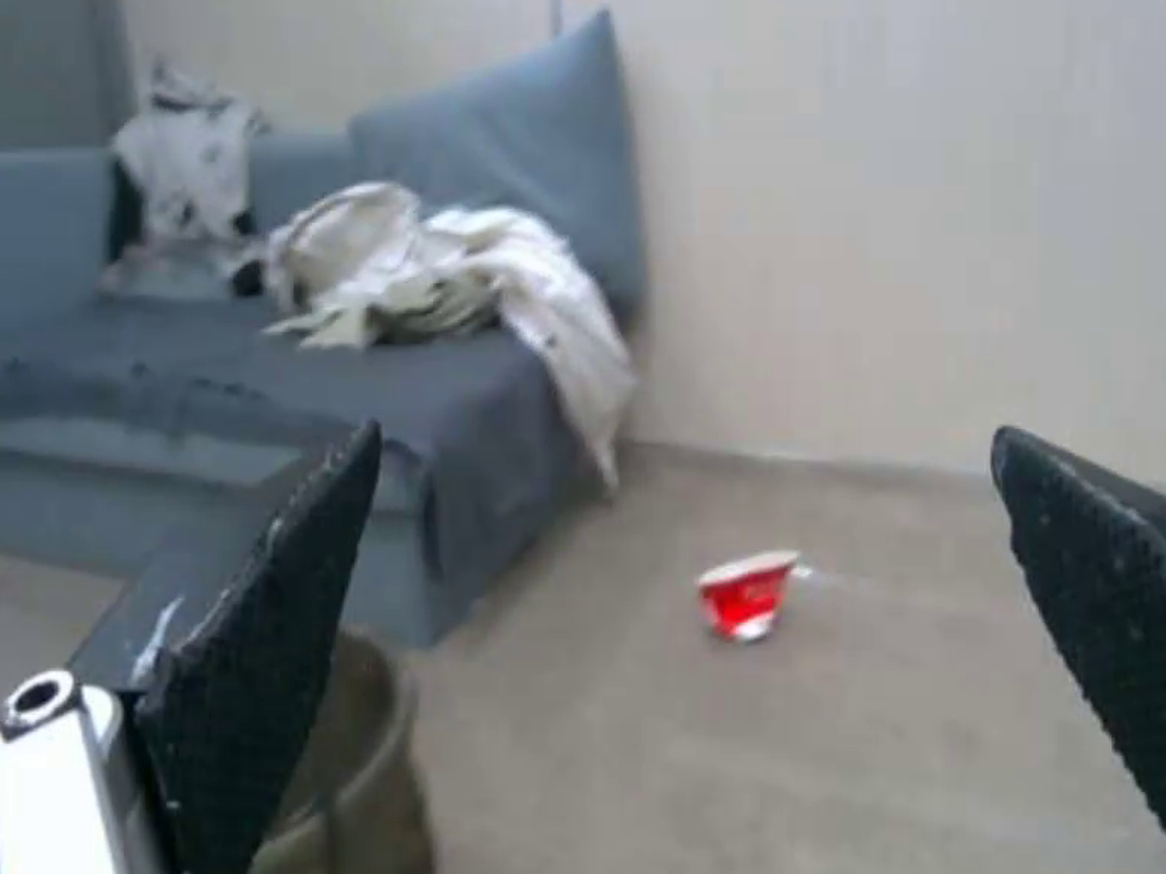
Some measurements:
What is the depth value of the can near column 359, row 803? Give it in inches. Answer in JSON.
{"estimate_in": 19.1}

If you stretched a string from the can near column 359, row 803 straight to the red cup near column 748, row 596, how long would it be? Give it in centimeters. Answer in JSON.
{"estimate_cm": 68.9}

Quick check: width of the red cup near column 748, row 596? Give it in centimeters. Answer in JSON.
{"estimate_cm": 12.4}

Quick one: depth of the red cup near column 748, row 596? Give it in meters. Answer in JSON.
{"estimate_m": 1.069}

